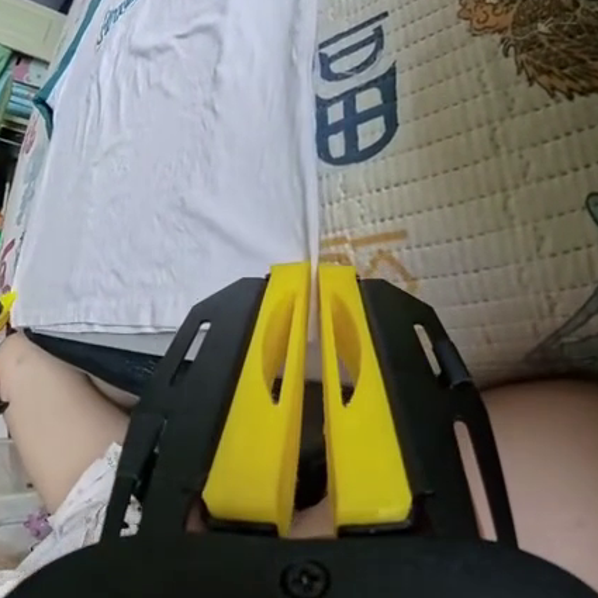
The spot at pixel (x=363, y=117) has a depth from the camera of 206 mm.
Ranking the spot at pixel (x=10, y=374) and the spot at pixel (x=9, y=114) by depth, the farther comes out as the spot at pixel (x=9, y=114).
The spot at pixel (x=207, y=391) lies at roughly 79 mm from the camera.
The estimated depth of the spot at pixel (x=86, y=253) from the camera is 416 mm.
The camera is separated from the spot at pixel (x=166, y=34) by 342 mm.
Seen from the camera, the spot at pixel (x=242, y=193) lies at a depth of 254 mm.
